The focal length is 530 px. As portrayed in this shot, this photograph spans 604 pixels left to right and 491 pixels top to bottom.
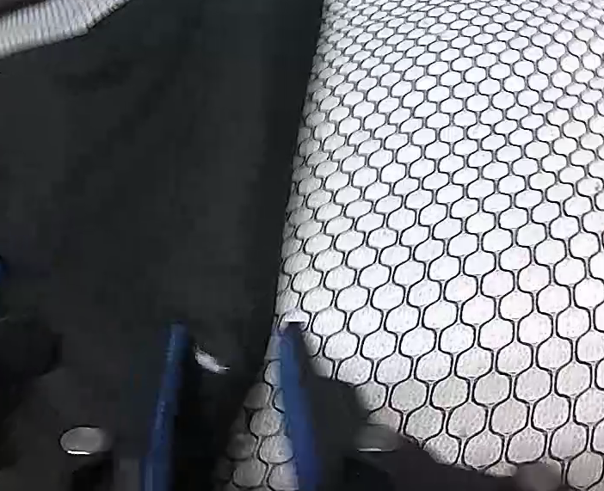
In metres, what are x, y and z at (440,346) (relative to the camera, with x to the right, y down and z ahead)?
(0.047, 0.034, 0.170)

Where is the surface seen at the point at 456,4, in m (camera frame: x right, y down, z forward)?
(0.095, -0.138, 0.278)

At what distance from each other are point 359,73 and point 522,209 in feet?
0.405

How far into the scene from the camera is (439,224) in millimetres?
198

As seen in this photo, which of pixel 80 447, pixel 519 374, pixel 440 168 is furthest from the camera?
pixel 440 168

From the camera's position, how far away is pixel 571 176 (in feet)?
0.626

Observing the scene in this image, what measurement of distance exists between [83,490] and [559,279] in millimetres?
160

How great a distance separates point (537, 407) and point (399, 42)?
205mm

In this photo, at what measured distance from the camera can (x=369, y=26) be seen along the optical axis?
29.5 centimetres

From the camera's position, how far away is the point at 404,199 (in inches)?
8.29

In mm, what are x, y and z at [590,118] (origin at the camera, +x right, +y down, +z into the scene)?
(130, -52, 204)

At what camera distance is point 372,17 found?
0.983 ft

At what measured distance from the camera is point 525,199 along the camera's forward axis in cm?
19.2

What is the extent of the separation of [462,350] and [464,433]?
2.8 centimetres

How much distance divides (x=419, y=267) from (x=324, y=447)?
114mm

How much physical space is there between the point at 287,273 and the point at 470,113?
111 millimetres

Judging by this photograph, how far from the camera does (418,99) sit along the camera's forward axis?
24.3 centimetres

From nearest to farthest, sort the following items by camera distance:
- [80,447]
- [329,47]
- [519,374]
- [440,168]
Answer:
[80,447] < [519,374] < [440,168] < [329,47]

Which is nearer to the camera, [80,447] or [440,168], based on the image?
[80,447]

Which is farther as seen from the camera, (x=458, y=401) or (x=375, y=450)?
(x=458, y=401)

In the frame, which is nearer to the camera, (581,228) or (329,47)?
(581,228)

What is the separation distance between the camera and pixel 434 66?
0.830 ft

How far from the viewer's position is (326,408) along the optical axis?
0.095 metres
